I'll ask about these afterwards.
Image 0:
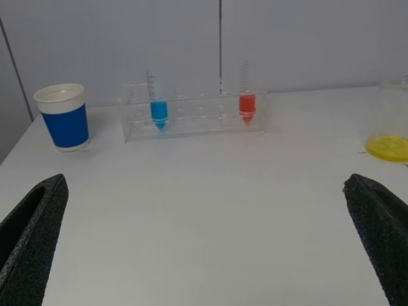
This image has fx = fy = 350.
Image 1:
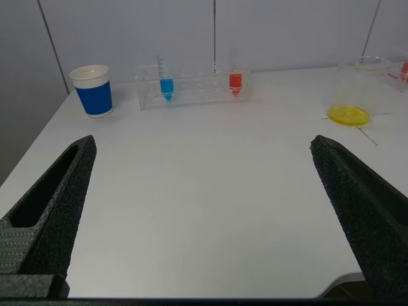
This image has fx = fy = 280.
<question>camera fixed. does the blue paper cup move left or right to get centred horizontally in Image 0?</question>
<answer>right</answer>
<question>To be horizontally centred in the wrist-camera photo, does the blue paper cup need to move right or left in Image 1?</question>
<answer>right</answer>
